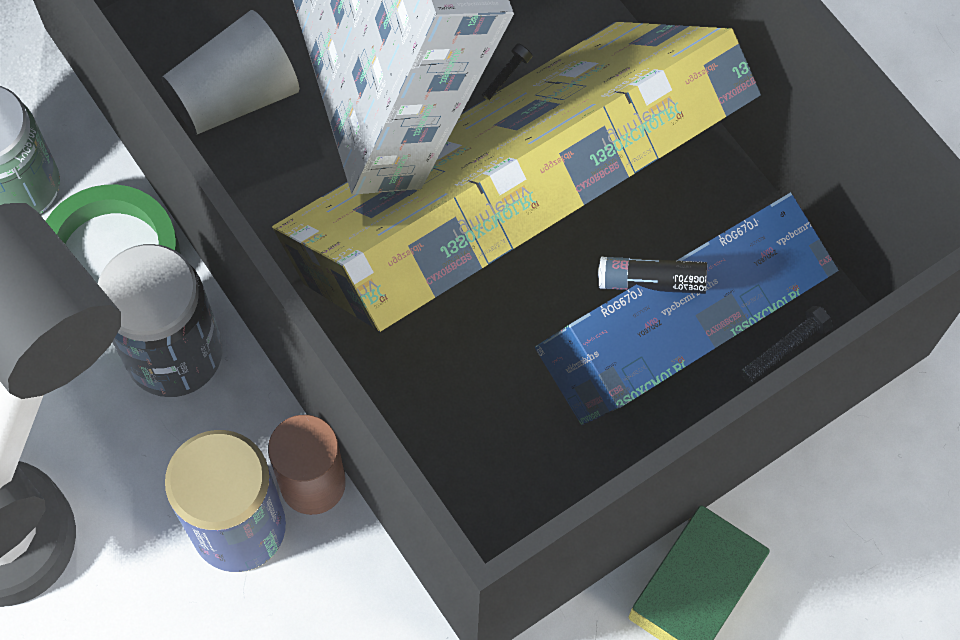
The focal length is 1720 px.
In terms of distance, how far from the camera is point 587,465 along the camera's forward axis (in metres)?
1.219

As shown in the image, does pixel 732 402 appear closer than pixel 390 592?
Yes

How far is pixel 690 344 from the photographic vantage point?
3.704ft

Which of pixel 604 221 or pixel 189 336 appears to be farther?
pixel 604 221

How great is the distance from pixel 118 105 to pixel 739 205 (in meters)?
0.462

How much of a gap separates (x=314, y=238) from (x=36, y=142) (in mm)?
221

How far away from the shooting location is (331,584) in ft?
3.900

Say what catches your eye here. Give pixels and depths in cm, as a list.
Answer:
- jar (162, 320): 112.8 cm
- sponge (699, 580): 115.5 cm

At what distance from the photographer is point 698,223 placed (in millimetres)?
1291

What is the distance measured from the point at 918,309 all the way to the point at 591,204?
0.305m

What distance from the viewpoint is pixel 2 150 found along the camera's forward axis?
3.916 ft

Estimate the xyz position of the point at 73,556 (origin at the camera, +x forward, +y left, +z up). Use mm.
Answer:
(1194, 282, -164)

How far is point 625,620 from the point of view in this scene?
1182 millimetres

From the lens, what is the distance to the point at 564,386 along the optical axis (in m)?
1.162

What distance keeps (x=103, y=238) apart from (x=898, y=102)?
58.4 centimetres

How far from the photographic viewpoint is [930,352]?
1250 millimetres

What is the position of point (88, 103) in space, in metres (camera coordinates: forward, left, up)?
(1.325, 0.301, 0.167)

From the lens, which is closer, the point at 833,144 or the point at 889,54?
the point at 833,144
